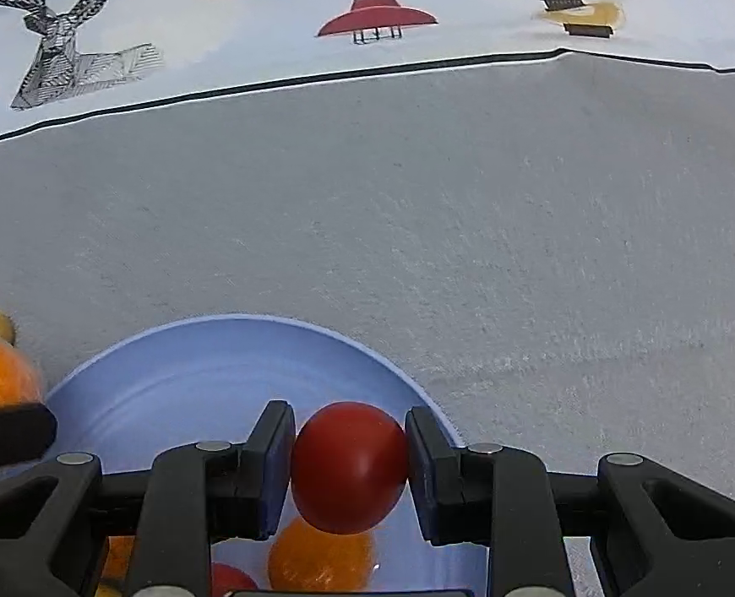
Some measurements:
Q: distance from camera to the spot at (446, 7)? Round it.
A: Approx. 41 cm.
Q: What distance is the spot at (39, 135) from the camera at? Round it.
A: Approx. 38 cm.
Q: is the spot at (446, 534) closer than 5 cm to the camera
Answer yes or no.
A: No.
